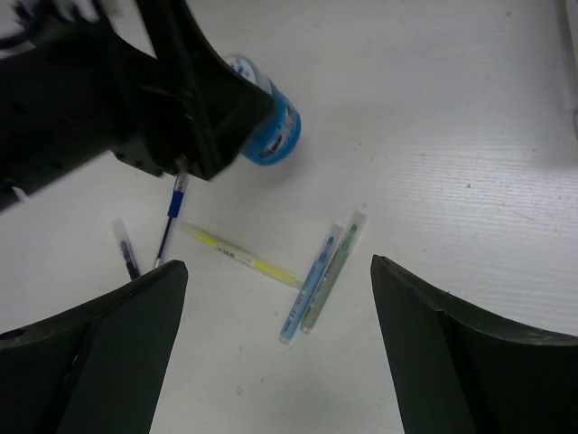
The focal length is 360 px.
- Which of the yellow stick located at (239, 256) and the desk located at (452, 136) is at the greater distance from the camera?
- The yellow stick
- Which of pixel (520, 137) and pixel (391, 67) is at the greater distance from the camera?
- Pixel (391, 67)
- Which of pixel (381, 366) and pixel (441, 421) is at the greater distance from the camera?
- Pixel (381, 366)
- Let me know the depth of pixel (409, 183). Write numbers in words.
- Thirty-one centimetres
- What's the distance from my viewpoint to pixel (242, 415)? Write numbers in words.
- Thirty-four centimetres
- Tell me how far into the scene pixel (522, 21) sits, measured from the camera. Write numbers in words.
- Twenty-nine centimetres
